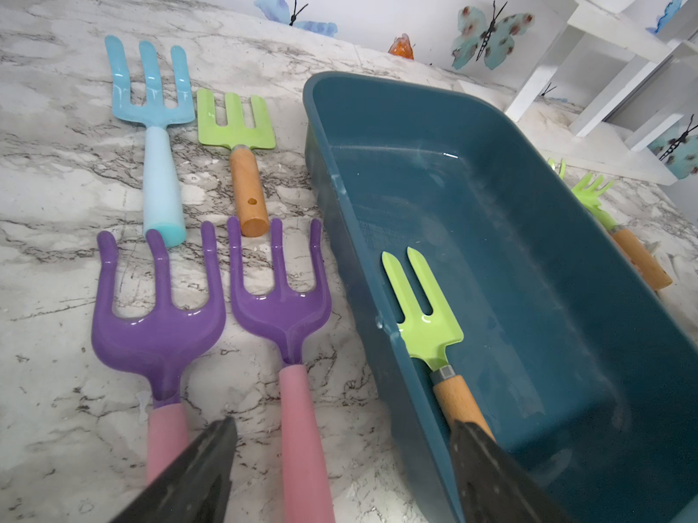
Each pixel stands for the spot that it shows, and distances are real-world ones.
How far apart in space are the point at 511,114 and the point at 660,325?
36.1 cm

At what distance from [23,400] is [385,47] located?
0.615 meters

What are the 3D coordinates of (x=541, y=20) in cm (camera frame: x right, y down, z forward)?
(35.3, -41.7, 55.6)

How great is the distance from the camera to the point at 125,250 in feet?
0.645

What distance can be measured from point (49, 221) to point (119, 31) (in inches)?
9.66

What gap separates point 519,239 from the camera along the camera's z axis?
1.056 ft

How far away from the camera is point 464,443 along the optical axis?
0.082 metres

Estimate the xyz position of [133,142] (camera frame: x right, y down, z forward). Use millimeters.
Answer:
(-183, -95, 245)

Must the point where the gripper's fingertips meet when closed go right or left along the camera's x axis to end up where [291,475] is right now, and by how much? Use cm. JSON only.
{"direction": "left", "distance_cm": 2.7}

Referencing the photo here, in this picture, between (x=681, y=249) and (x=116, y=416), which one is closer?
(x=116, y=416)

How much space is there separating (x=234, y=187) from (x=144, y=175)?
62 millimetres

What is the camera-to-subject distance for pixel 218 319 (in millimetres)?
189

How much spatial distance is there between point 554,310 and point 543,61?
1.104ft

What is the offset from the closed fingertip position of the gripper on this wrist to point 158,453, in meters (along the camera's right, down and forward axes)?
(-0.088, 0.033, 0.041)

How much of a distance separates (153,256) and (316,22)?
1.486ft

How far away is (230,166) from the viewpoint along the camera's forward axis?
0.245 m

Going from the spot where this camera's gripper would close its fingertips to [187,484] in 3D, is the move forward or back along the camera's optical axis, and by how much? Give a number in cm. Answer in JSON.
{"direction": "back", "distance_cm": 2.6}

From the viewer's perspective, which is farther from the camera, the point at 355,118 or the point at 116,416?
the point at 355,118

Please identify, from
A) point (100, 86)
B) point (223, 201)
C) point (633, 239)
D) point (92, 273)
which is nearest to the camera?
point (92, 273)

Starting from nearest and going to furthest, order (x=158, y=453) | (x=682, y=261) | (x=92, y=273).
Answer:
(x=158, y=453)
(x=92, y=273)
(x=682, y=261)

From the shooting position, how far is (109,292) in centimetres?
17.7

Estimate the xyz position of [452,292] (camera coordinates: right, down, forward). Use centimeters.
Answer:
(9.2, 2.6, 26.3)

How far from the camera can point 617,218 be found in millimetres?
447

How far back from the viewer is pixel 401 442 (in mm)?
173

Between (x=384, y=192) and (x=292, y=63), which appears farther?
(x=292, y=63)

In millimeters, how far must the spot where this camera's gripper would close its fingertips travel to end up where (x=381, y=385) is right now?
100

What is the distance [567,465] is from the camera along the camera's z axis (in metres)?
0.208
